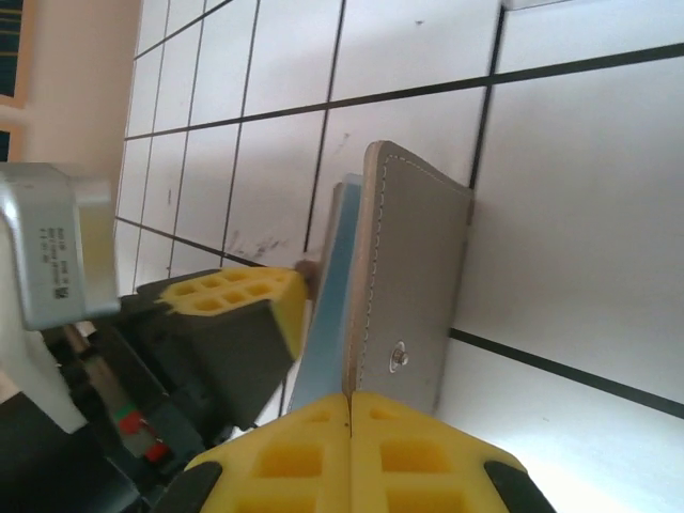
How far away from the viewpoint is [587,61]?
137 mm

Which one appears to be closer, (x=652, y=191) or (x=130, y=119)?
(x=652, y=191)

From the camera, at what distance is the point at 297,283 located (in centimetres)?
19.7

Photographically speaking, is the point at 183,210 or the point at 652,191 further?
the point at 183,210

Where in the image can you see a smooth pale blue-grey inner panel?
(326, 310)

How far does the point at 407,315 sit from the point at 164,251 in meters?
0.343

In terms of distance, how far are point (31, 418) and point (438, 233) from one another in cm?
14.4

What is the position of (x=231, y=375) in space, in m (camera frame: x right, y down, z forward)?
(-0.042, 0.043, 0.159)

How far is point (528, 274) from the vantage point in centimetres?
14.7

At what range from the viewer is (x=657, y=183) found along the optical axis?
0.121 m

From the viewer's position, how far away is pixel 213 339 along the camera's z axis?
0.150m

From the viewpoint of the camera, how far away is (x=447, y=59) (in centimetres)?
17.8

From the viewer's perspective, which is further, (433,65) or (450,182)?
(433,65)

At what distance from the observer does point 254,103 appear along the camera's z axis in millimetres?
296

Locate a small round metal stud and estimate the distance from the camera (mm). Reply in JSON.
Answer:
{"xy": [399, 356], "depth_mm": 122}

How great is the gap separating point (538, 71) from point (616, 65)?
25 millimetres

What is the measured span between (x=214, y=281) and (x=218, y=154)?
0.172 m

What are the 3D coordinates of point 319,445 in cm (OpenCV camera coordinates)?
(-0.4, 3.0, 6.9)

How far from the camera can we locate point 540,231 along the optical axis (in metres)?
0.145
